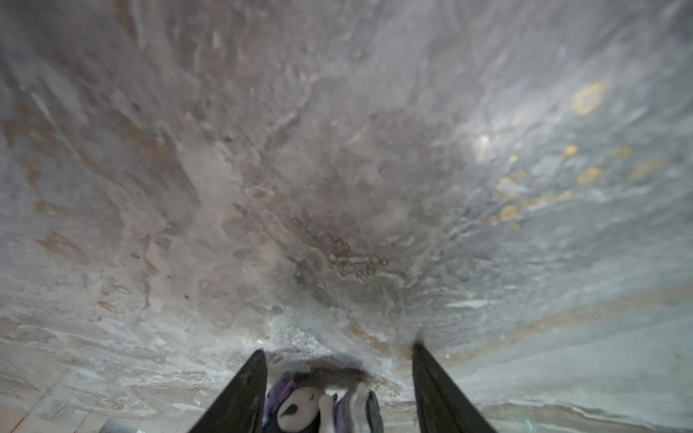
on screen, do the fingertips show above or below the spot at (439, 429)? above
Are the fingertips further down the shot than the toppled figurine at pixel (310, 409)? no
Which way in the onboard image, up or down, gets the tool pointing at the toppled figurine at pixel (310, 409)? down
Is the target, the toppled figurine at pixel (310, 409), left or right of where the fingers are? left
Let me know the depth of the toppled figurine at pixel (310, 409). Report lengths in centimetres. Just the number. 10.4
